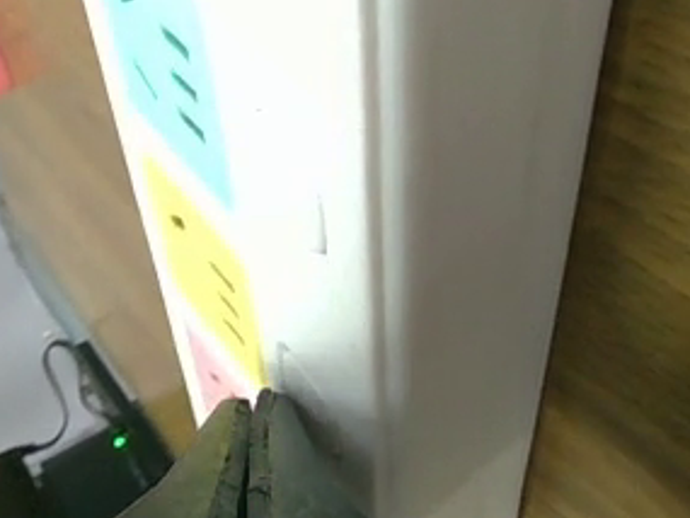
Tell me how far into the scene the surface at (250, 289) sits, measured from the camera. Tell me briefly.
It's 13.4 cm away.
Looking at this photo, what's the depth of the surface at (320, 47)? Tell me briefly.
The camera is 8.7 cm from the surface at (320, 47).
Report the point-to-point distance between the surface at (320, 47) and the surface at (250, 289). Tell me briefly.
~5.4 cm
